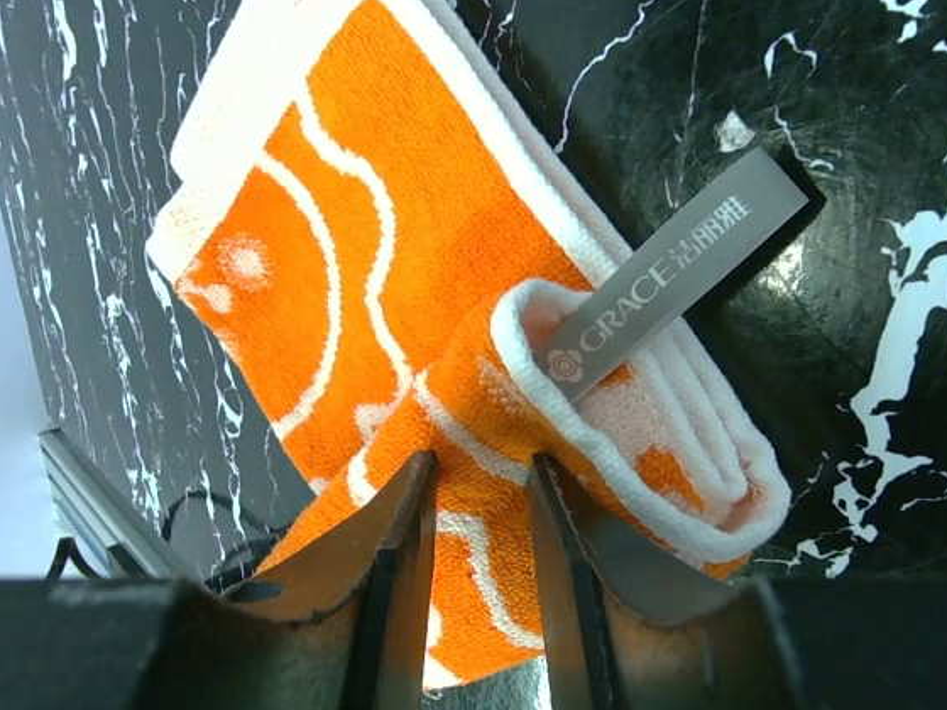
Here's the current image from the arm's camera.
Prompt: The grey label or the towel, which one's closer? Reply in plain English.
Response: The grey label.

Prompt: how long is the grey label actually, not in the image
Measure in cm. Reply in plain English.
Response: 5 cm end to end.

